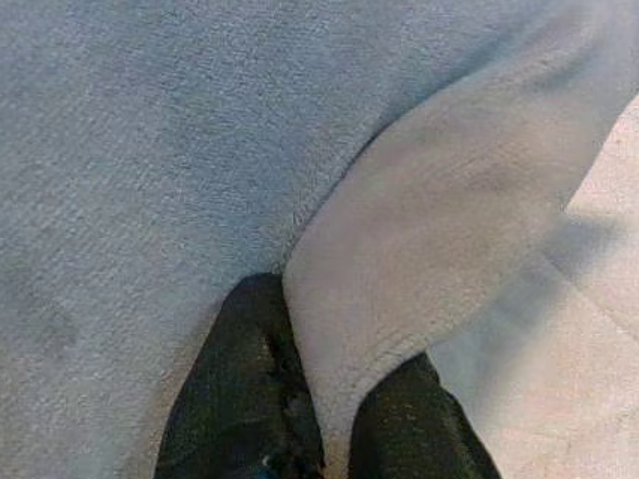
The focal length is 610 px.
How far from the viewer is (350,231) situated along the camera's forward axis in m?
0.090

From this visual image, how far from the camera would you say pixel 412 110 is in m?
0.103

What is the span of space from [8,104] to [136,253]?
26mm

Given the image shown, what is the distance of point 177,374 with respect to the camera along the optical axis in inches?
3.36

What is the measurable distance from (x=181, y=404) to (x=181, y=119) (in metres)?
0.042

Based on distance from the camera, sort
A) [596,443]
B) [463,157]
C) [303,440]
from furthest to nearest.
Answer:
[596,443]
[463,157]
[303,440]

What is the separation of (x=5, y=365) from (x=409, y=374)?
0.051 meters

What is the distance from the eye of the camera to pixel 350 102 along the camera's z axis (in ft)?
0.325

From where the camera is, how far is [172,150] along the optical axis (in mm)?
88

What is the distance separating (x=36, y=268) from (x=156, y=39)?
36 millimetres

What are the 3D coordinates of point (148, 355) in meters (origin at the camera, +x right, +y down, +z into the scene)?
(-0.024, 0.017, 0.084)

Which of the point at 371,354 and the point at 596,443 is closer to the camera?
the point at 371,354

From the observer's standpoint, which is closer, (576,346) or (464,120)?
(464,120)

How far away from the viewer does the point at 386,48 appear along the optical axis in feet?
0.331

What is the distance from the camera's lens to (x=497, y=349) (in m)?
0.272

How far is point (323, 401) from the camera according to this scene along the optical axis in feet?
0.225

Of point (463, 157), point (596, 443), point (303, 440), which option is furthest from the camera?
point (596, 443)

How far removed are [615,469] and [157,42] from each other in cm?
23.0

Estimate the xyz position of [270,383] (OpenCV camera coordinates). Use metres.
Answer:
(-0.006, 0.016, 0.066)

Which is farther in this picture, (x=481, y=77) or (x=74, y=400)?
(x=481, y=77)

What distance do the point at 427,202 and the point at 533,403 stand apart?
0.644 feet

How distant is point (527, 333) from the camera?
282 mm

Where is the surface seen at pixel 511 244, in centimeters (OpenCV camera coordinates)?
(2.5, 0.1, 8.5)
